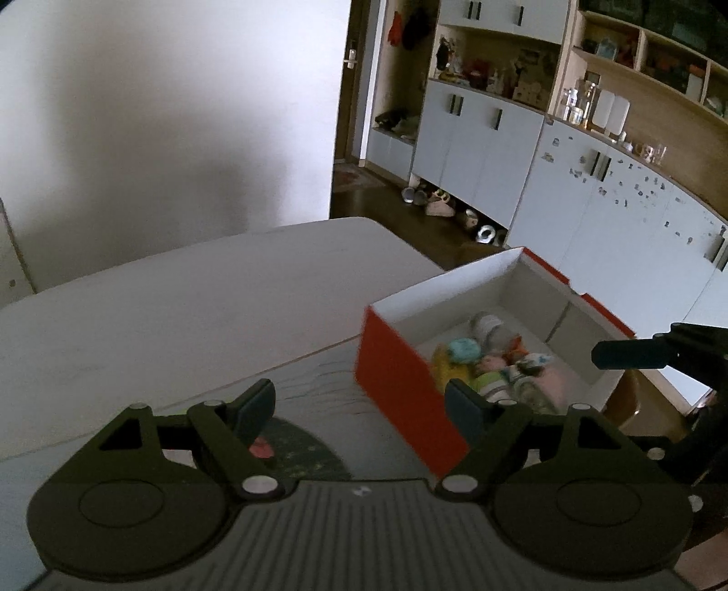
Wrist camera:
how far is the surface at (x=441, y=454) from the counter located at (x=205, y=291) in real life
A: 14.7 inches B: 23.8 inches
Answer: A: 14.7 inches
What distance is the surface at (x=632, y=477) from the camera at?
A: 1.9 inches B: 1.0 inches
Answer: A: 1.9 inches
Estimate the camera's range to the surface at (x=441, y=454).
A: 11.1 inches B: 1.0 inches C: 2.3 inches D: 5.0 inches
Answer: A: 11.1 inches
what is distance between the surface at (x=335, y=432) and the surface at (x=585, y=366)
A: 27.0 inches B: 116.6 inches C: 56.1 inches D: 13.0 inches
Answer: D: 13.0 inches
Is the counter located at (x=205, y=291) less than 40 inches away from where the picture was taken?
A: Yes B: No
Answer: A: Yes
So how much further back is the surface at (x=377, y=270) than the surface at (x=187, y=393), then?
A: 7.8 inches B: 5.4 inches C: 11.3 inches D: 16.5 inches
Answer: A: 7.8 inches
Is it more than 23 inches from the camera to the surface at (x=335, y=432)?
A: Yes B: No
Answer: B: No
